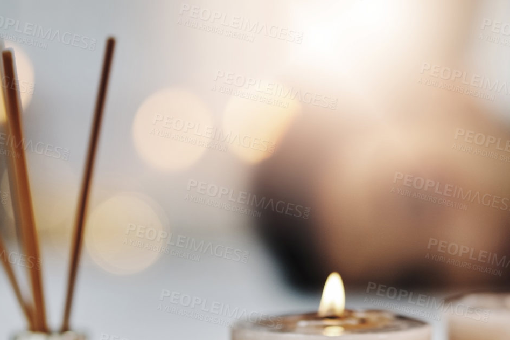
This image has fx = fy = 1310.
1. depth of the reed diffuser stick at x=88, y=180
Give it in cm.
57.5 centimeters.
